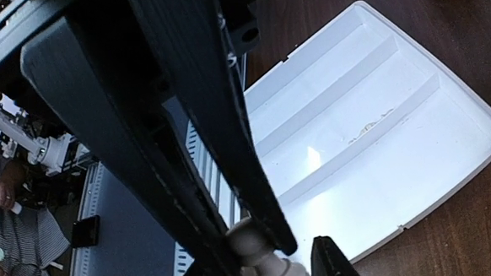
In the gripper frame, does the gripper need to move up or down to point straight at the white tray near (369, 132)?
down
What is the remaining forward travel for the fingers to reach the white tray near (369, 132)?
197 mm
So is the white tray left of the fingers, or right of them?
right
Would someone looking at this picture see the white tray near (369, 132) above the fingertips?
yes
